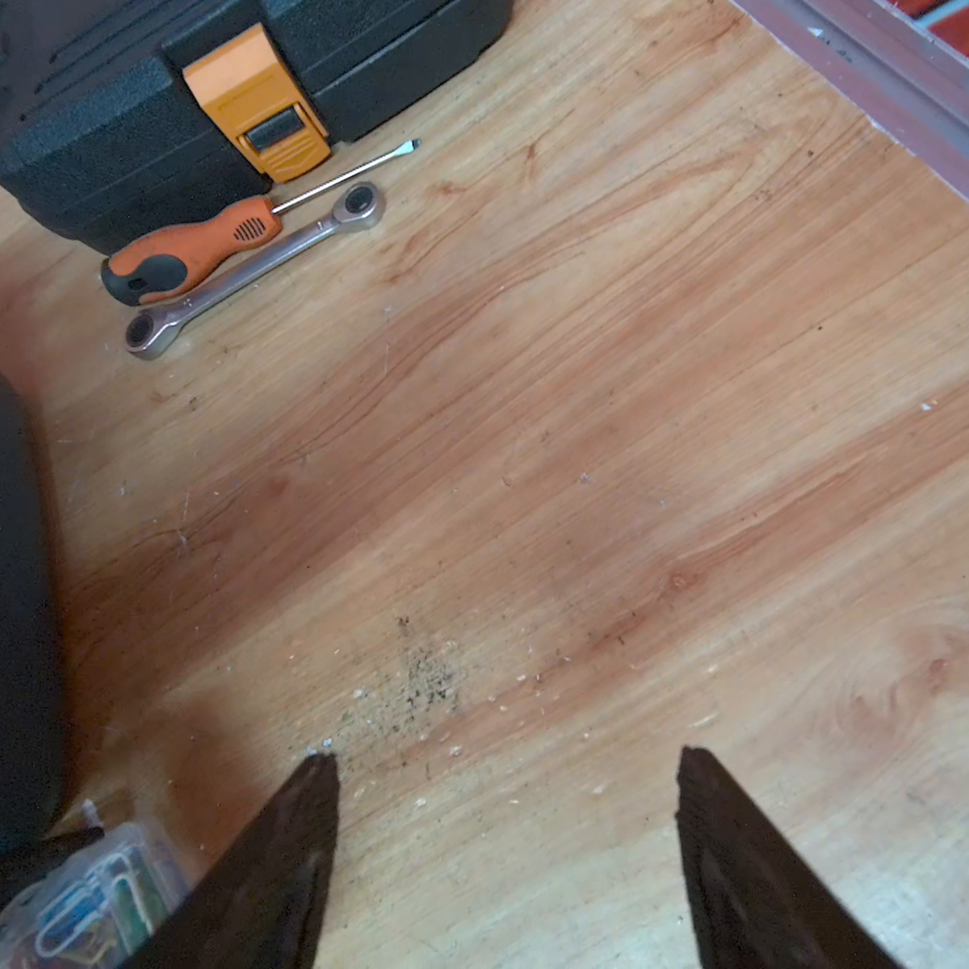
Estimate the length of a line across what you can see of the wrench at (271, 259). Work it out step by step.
Real span ~ 14.1 cm
Opposite edges: (128, 347), (380, 194)
Span in pixels = sqrt((380 - 128)**2 + (347 - 194)**2) = 295 px
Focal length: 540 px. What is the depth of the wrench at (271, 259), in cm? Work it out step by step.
Distance from the camera = focal length * real span / span in pixels = 540 * 14.1 / 295 = 25.8 cm
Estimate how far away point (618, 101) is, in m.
0.232
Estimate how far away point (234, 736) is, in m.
0.201
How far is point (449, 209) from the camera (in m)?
0.239
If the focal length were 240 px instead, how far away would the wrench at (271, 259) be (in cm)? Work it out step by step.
Distance from the camera = focal length * real span / span in pixels = 240 * 14.1 / 295 = 11.5 cm
